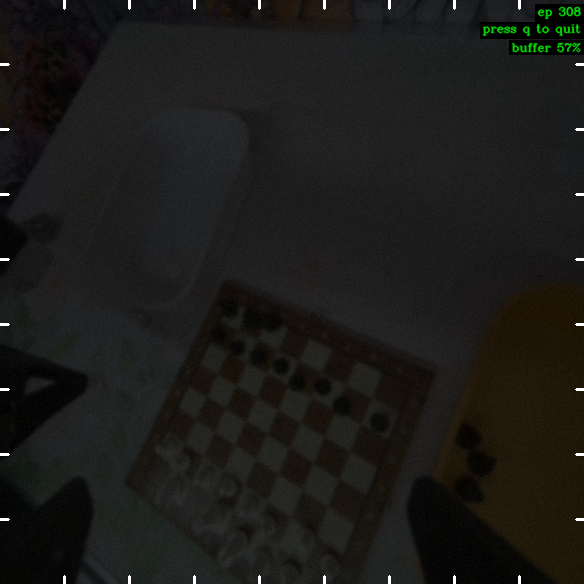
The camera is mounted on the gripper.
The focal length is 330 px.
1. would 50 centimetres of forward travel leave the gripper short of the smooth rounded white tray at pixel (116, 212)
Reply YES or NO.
NO.
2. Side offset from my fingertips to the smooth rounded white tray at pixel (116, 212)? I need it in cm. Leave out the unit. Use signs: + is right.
-17
